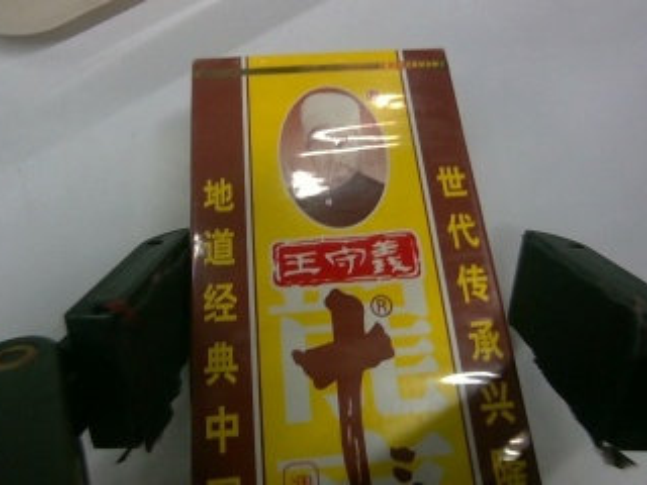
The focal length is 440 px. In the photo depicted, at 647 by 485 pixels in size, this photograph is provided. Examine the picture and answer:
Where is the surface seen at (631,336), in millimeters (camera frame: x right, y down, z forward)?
(45, 14, 64)

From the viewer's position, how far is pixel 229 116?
9.0 cm

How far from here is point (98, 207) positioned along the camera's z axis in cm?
10.7

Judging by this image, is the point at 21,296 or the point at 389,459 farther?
the point at 21,296

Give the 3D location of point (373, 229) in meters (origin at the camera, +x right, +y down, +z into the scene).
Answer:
(0.010, -0.003, 0.085)

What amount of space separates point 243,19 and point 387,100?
0.209 feet

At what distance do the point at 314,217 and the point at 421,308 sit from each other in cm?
2.6

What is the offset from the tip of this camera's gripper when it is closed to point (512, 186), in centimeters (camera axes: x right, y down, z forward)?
(4.1, -2.1, 0.4)

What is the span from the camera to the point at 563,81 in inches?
5.11

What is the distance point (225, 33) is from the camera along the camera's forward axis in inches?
5.02

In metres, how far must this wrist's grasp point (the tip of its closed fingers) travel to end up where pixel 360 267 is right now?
0.030

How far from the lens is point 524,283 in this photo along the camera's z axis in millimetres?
88

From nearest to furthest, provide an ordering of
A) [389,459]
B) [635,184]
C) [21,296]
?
[389,459] → [21,296] → [635,184]

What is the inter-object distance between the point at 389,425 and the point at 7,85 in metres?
0.130

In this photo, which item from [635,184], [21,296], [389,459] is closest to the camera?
[389,459]

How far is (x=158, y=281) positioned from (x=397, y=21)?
0.109 meters

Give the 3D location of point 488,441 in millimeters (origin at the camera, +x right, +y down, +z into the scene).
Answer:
(28, 34, 75)

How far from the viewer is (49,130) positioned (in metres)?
0.113

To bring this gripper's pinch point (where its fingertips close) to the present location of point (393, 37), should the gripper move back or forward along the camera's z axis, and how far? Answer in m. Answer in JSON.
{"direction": "forward", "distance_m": 0.018}

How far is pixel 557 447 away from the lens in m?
0.096

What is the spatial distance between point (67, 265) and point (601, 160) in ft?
0.464

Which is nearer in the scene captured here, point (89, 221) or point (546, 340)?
point (546, 340)

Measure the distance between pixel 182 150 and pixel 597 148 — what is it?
0.113m

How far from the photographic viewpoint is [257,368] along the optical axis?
0.250 ft

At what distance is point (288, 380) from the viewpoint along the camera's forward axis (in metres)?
0.076

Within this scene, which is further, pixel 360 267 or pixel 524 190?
pixel 524 190

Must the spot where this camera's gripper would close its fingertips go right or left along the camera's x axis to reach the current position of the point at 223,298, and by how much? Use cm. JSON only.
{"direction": "left", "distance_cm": 2.6}
